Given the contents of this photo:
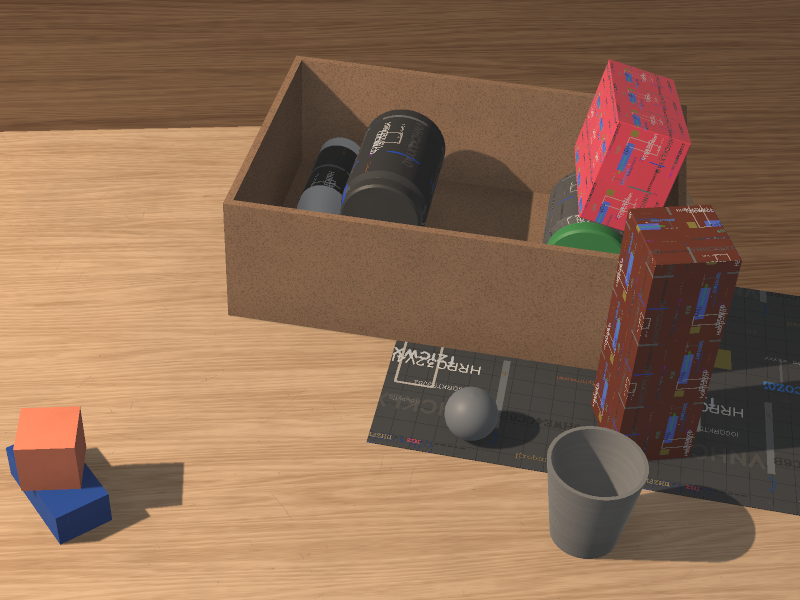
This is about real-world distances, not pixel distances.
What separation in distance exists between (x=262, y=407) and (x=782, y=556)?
420 millimetres

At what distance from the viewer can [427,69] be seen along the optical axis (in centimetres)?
303.3

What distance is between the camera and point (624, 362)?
0.98 meters

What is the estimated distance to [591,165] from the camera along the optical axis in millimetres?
1107

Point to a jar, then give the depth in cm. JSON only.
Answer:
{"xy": [395, 169], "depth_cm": 114.4}

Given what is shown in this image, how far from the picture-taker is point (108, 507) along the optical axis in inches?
37.34

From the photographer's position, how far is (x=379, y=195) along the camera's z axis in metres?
1.13

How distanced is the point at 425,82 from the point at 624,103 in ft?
0.78

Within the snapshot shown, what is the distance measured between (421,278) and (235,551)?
28.1 cm

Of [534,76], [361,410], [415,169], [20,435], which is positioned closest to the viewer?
[20,435]

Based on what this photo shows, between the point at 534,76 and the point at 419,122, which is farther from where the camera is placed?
the point at 534,76

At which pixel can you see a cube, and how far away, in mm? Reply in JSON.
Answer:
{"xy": [50, 448], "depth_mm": 915}

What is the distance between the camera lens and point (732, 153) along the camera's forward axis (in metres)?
2.81

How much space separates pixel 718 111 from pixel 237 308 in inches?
80.70

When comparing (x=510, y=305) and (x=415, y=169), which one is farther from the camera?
(x=415, y=169)

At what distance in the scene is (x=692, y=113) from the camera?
293.2 centimetres

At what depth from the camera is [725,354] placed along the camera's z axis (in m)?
1.14

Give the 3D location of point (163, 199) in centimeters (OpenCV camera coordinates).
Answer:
(-23.4, -9.9, 127.9)

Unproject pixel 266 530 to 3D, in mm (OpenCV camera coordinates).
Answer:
(-99, 170, 957)
